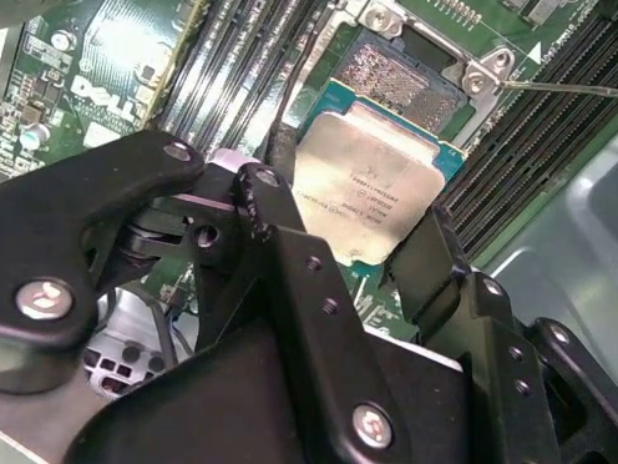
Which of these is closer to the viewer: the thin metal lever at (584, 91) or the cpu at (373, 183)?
the cpu

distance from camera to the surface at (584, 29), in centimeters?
18.0 cm

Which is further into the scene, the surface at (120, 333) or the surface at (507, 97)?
the surface at (120, 333)

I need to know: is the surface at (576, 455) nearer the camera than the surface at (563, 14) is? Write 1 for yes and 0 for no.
1

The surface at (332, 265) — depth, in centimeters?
8.9 cm

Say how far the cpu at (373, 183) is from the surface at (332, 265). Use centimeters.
5.6 cm

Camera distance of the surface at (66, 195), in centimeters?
7.8 cm

